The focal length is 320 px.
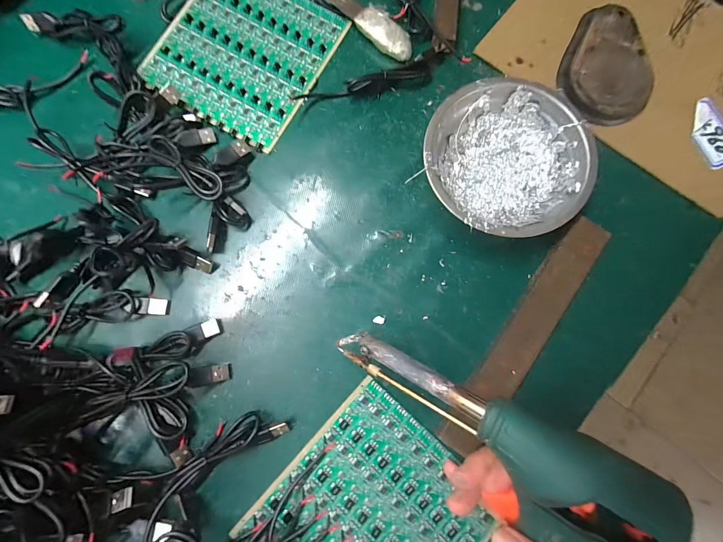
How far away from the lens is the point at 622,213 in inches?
10.58

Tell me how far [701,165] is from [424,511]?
357mm

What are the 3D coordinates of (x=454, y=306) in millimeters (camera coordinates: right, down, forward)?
(77, 29, 263)

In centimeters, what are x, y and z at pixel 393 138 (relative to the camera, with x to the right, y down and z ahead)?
(2.9, -11.9, 28.5)

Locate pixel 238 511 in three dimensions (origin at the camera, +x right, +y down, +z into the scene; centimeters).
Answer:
(-9.4, 18.4, 24.2)

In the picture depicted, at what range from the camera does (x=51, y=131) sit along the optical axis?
26.3 cm

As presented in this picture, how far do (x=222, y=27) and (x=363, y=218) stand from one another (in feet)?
0.726

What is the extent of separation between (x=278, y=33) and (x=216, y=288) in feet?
0.788

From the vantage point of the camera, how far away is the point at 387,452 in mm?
244

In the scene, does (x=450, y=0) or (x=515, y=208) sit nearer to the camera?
(x=515, y=208)

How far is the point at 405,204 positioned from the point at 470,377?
15.1cm

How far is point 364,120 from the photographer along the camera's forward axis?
0.287m

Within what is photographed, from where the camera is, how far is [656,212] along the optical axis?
26.1 centimetres

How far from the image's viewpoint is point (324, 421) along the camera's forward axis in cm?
24.9

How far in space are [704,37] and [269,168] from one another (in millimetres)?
406

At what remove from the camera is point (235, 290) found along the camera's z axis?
10.43 inches

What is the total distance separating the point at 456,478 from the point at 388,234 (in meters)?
0.184

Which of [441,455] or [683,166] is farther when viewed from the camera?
[683,166]

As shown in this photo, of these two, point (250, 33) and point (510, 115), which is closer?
point (510, 115)

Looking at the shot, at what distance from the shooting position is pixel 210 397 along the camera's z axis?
25.1 cm

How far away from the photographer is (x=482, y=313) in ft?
0.854
